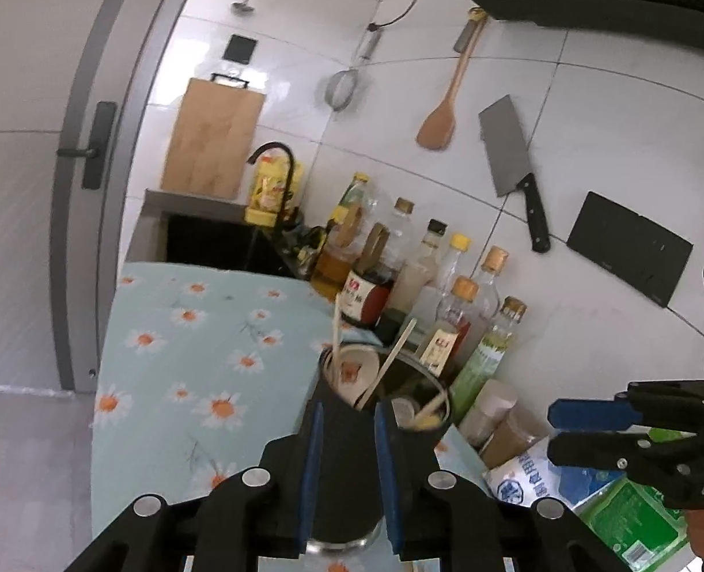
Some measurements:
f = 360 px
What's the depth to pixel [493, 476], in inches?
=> That's 14.9 in.
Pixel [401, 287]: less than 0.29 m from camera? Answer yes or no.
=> No.
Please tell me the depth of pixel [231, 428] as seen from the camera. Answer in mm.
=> It's 349 mm away.
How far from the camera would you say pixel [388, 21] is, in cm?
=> I'd estimate 90.5 cm.
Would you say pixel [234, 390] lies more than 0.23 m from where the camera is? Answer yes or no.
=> Yes.
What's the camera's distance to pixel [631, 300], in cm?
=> It's roughly 34.9 cm from the lens.
